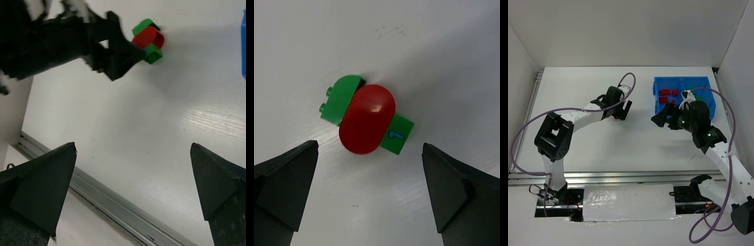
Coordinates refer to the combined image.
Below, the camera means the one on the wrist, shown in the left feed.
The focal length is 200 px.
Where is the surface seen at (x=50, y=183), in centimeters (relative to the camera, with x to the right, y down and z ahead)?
(-3.9, 3.3, 11.2)

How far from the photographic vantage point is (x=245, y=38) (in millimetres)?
203

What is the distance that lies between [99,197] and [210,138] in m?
0.288

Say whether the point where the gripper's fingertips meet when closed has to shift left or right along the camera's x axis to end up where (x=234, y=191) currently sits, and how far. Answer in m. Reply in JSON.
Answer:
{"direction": "right", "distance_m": 0.037}

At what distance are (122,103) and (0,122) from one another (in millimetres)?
541

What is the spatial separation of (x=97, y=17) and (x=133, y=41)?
158 mm

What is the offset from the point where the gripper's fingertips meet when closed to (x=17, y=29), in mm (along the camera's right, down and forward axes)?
(-122, -120, 78)

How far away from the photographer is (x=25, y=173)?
91 mm

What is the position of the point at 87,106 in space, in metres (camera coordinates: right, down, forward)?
(-0.092, -0.042, 0.526)

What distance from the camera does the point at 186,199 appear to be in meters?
0.328

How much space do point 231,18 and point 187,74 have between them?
0.367 feet

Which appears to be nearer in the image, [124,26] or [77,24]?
[77,24]

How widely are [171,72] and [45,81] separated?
0.470 metres

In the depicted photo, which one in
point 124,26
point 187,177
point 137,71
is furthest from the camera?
point 124,26

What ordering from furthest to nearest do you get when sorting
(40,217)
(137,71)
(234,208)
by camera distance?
1. (137,71)
2. (40,217)
3. (234,208)

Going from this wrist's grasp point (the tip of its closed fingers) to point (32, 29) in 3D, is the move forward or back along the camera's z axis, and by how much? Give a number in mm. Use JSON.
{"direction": "forward", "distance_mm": 91}

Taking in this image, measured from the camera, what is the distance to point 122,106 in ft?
1.462

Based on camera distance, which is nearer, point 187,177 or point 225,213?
point 225,213

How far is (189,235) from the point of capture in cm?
31.8

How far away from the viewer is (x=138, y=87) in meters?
0.422

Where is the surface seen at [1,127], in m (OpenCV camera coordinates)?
(-0.440, 0.016, 0.764)

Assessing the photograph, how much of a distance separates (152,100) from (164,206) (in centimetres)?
19.9

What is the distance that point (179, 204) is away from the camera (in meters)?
0.335

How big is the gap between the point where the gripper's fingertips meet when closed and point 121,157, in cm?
28.9

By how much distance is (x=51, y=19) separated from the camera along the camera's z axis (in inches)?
10.11

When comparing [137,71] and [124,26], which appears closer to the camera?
[137,71]

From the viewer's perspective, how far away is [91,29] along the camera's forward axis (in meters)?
0.255
